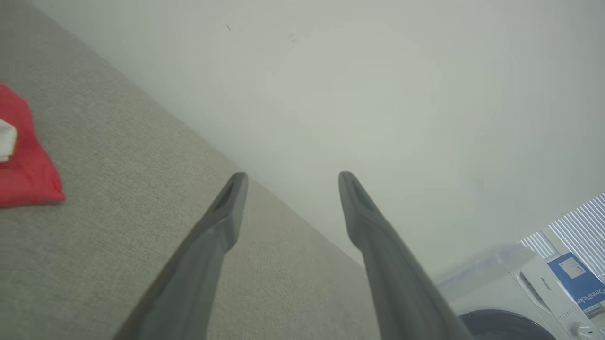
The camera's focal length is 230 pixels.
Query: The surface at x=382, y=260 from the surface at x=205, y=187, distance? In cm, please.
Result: 31.8 centimetres
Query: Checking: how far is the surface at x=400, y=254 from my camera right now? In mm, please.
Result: 64 millimetres
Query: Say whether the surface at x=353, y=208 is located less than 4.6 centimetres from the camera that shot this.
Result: nope
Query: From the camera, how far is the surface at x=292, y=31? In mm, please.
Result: 515 millimetres
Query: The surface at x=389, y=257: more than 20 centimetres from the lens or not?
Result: nope
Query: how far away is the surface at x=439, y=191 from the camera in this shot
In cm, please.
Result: 80.6 centimetres
